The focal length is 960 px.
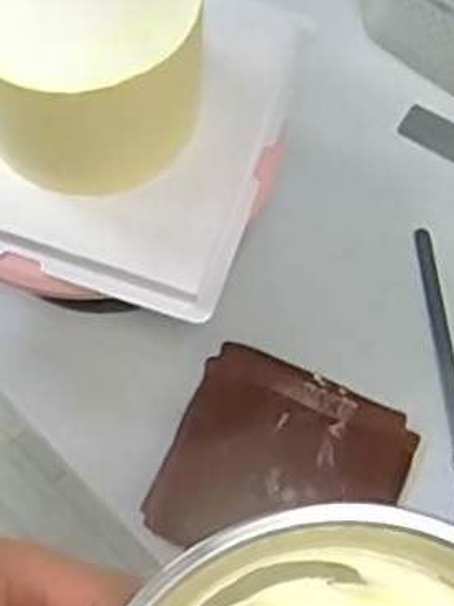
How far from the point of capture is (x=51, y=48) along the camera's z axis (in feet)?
1.576

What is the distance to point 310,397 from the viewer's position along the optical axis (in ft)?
2.183

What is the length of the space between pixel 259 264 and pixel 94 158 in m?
0.202

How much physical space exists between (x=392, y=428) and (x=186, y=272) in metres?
0.201

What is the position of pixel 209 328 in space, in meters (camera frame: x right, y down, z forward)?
(-0.013, 0.018, 0.693)

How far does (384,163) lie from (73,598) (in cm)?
49.7

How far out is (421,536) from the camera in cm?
33.7

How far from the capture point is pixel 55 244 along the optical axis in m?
0.557

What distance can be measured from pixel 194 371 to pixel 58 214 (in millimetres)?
182

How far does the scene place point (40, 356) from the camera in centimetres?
69.0

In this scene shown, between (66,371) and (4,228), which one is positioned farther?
(66,371)

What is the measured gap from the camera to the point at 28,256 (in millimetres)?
564

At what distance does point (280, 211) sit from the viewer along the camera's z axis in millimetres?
723

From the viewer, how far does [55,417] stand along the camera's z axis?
2.253 ft

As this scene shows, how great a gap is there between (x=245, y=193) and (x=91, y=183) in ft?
0.310

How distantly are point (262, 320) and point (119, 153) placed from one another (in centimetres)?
20.4

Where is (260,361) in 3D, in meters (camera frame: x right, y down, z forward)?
(0.023, 0.041, 0.674)

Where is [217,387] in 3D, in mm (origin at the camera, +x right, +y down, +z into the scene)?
(-6, 59, 672)

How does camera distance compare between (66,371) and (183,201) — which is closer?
(183,201)

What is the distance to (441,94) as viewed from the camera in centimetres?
77.4
